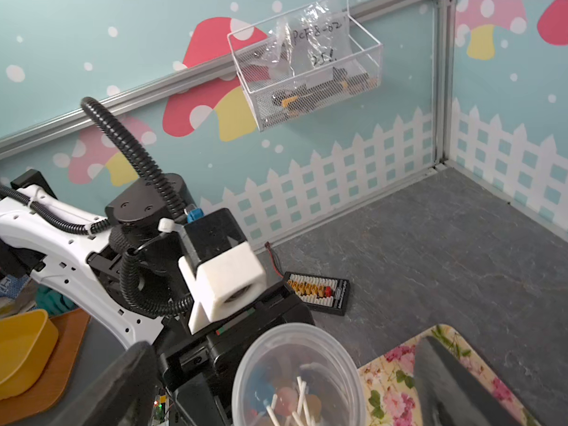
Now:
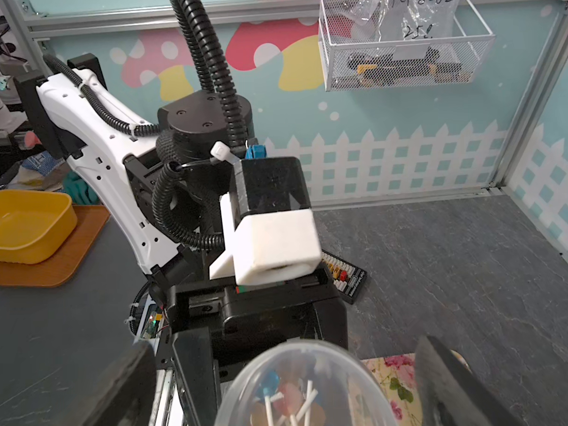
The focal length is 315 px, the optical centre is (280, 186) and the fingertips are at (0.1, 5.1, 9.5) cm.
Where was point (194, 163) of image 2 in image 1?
[148, 243]
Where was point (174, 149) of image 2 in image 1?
[126, 239]
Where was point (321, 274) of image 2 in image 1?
[283, 290]
